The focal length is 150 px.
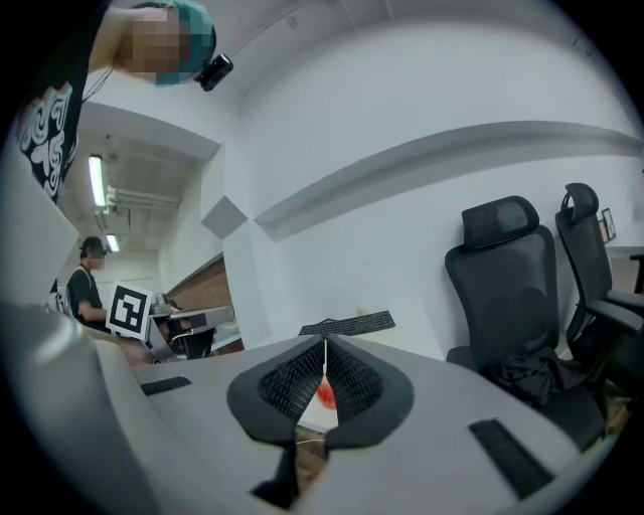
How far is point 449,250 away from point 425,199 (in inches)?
10.37

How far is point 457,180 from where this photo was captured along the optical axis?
1.747ft

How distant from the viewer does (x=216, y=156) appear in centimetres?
90.4

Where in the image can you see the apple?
(327,393)

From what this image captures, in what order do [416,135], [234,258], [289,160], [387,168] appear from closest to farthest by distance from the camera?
[416,135], [387,168], [289,160], [234,258]

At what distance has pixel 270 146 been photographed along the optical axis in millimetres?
859

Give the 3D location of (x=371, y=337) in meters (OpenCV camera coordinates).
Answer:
(0.187, 0.312, 0.544)

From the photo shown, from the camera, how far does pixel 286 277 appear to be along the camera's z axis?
1017 millimetres

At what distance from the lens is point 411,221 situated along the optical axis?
654 millimetres

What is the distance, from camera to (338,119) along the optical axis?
63.2cm

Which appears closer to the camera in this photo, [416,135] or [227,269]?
[416,135]

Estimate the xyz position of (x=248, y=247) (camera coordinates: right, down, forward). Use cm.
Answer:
(-49.4, -6.7, 92.5)

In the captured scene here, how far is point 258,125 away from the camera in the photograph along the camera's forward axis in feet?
3.059

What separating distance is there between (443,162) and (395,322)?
796 millimetres

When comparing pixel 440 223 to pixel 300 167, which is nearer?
pixel 440 223

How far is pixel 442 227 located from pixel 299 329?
91.0 centimetres

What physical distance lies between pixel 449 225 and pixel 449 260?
165 millimetres

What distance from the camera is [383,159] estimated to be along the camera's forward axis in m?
0.608
